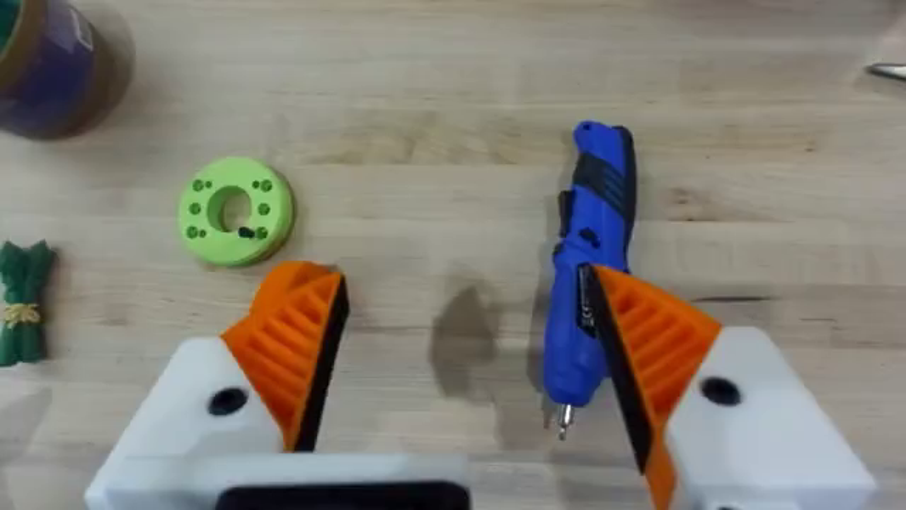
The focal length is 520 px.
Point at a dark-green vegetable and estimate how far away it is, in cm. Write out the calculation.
Location: (26, 296)
Edge pixels: (28, 247), (28, 361)
Size in the image = 361 - 247 = 114 px
True size ≈ 9.2 cm
Depth = focal length × true size / size in the image = 520 × 9.2 / 114 = 42.0 cm
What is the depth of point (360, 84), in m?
0.44
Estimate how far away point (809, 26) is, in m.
0.41
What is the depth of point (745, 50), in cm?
41.2
